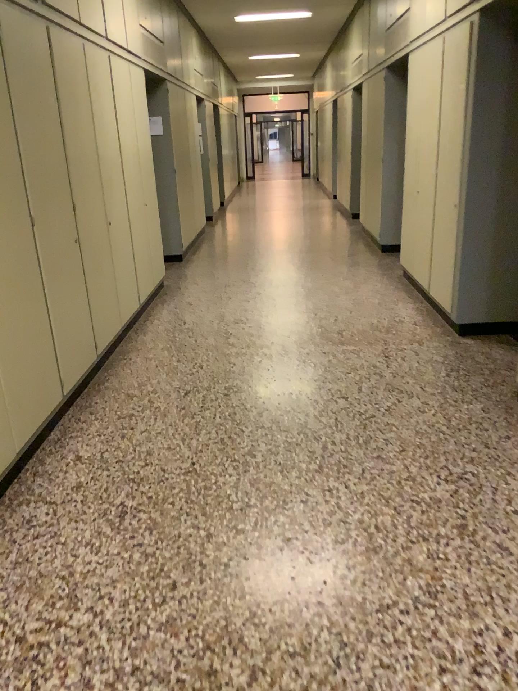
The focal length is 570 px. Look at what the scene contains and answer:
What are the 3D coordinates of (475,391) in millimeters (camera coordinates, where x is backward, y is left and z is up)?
(-3438, -1306, -322)

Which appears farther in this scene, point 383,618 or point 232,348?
point 232,348

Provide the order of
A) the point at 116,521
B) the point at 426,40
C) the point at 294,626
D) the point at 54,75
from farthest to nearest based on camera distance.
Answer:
the point at 426,40
the point at 54,75
the point at 116,521
the point at 294,626

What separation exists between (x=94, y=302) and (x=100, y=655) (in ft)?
8.06

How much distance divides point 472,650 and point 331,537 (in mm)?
657

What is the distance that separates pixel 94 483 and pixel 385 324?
283 centimetres

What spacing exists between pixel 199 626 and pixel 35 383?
1532 millimetres

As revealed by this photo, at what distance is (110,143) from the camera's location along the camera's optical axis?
4242 millimetres

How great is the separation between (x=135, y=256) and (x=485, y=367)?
2.95 m

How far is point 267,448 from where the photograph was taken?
115 inches

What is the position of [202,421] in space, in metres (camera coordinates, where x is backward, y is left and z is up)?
(-3.24, 0.32, -0.47)

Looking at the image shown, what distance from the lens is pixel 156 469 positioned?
2783 mm

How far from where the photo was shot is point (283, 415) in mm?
3264

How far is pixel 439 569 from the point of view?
206 cm

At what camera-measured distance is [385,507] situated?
2.42 m

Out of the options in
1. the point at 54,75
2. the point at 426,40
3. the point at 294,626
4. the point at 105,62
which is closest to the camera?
the point at 294,626

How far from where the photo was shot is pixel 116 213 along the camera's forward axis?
4.36m

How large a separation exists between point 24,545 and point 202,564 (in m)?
0.74

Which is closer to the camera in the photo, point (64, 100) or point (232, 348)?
point (64, 100)

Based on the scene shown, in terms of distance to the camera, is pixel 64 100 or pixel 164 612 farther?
pixel 64 100

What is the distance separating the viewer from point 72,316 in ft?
11.2

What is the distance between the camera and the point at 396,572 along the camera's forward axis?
206cm

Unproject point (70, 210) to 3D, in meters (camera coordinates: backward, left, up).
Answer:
(-3.41, 1.12, 0.76)
